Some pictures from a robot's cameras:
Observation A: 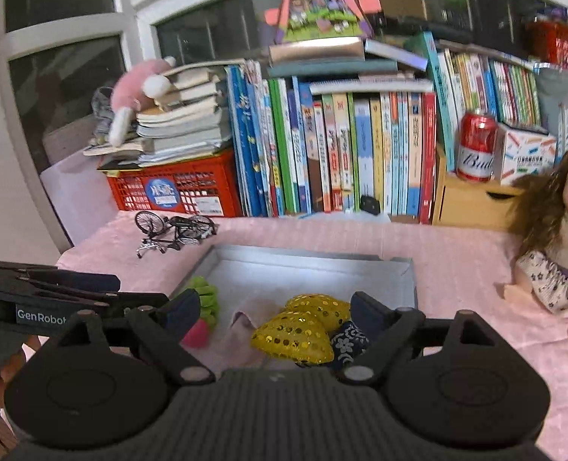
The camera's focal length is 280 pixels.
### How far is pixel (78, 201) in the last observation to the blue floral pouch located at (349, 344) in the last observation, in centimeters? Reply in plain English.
About 65.4 cm, straight-line.

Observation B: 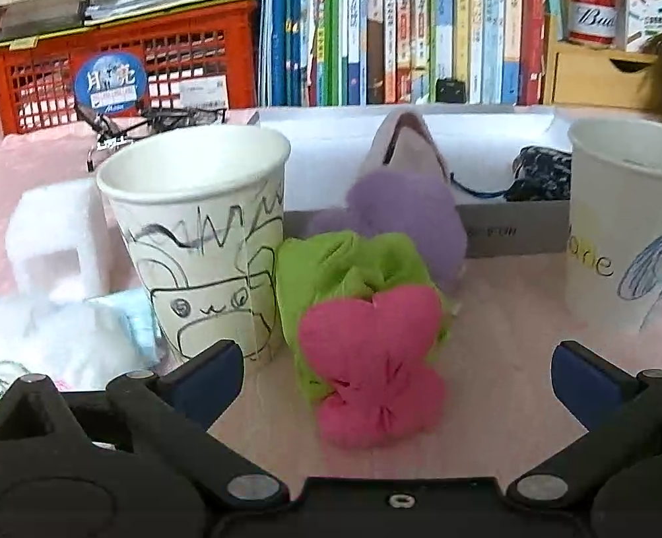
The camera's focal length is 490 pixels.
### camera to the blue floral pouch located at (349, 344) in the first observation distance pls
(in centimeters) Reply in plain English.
That's 25.0 cm.

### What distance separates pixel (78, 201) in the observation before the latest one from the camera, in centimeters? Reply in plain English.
Around 54.4 cm.

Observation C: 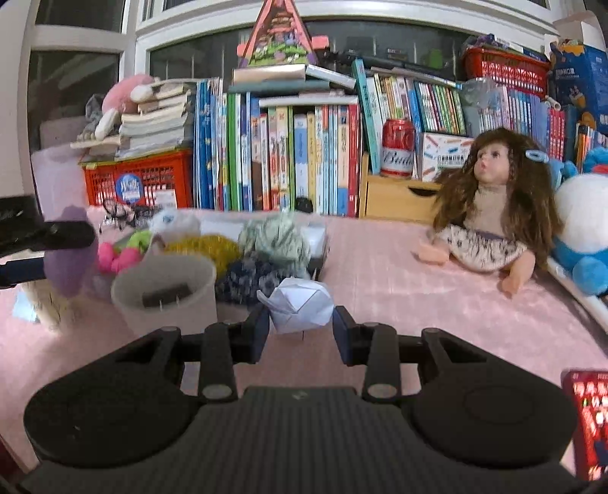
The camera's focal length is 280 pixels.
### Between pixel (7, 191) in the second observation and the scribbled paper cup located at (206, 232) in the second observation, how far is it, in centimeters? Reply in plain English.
I'd say 36.8 cm.

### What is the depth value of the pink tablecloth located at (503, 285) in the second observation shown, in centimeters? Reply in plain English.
Roughly 24.5 cm from the viewpoint.

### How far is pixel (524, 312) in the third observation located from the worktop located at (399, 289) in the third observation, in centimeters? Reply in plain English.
Approximately 16.6 cm.

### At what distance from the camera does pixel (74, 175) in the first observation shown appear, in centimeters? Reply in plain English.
Around 52.6 cm.

